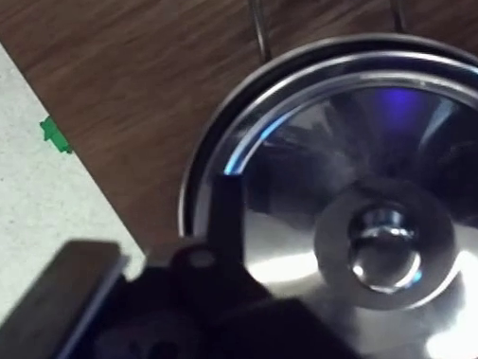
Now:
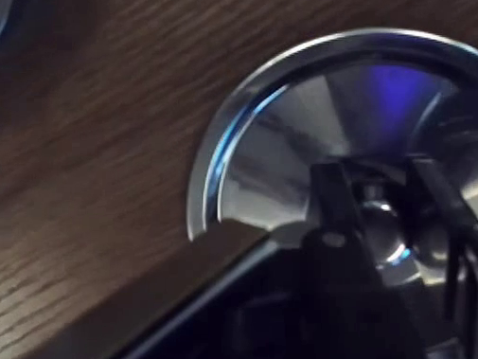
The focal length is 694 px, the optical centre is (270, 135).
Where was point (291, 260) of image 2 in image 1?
on the gripper
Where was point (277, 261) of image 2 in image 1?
on the gripper
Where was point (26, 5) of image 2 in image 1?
hidden
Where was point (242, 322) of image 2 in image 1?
on the gripper
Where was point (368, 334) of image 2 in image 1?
on the gripper
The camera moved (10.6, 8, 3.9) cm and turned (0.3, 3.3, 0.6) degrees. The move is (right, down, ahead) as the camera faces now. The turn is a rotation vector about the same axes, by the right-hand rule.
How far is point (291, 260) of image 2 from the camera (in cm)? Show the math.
Match in image 1: it moves with the camera, so can't triangulate
Depth ~ 12.1 cm
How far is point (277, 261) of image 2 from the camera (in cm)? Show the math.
Match in image 1: it moves with the camera, so can't triangulate
Depth ~ 12.0 cm
